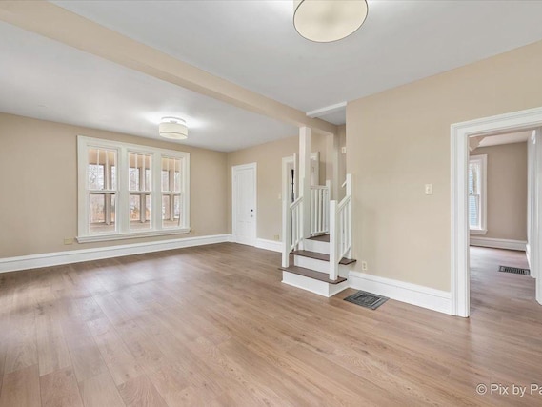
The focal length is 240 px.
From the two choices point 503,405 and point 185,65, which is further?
point 185,65

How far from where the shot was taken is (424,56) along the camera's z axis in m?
2.38

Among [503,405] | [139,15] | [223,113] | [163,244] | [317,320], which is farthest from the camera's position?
[163,244]

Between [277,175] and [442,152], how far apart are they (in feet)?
12.5

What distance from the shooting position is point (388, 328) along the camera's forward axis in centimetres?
231

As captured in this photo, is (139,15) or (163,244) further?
(163,244)

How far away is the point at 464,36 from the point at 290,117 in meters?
2.24

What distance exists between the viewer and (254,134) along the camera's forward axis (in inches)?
216

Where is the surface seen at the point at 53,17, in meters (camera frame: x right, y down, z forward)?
(-1.65, -1.42, 1.90)

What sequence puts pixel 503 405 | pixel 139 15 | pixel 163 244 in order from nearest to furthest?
pixel 503 405 → pixel 139 15 → pixel 163 244

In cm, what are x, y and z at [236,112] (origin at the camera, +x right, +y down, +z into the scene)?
(-57, -154, 410)

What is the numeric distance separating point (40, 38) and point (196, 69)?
136 cm

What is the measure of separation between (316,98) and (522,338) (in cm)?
350

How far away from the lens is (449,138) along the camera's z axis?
259 cm

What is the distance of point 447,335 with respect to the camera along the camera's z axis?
7.00 feet

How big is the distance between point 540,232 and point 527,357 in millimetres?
1697

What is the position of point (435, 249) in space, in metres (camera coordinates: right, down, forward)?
(1.92, 0.53, 2.68)

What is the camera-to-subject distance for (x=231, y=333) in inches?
90.2

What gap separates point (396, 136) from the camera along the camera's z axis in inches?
118

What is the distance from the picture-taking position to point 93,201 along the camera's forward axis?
5.36m

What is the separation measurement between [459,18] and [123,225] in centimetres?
644

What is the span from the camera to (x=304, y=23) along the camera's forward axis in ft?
5.12

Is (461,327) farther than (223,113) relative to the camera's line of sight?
No
